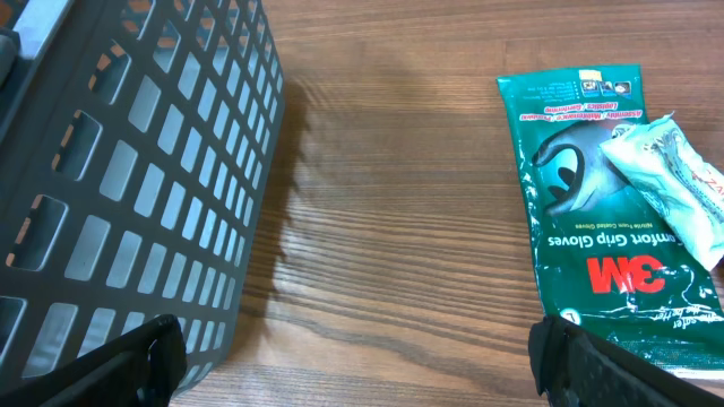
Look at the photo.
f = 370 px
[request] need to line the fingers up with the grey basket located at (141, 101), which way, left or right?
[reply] left
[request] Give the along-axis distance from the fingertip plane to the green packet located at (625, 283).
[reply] 171 mm
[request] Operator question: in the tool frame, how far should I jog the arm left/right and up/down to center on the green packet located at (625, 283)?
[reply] 217 mm right, 119 mm down
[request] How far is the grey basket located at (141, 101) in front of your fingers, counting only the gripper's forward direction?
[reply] 110 mm
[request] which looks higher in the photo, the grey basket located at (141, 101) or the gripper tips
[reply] the grey basket located at (141, 101)
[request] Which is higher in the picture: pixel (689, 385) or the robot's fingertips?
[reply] the robot's fingertips
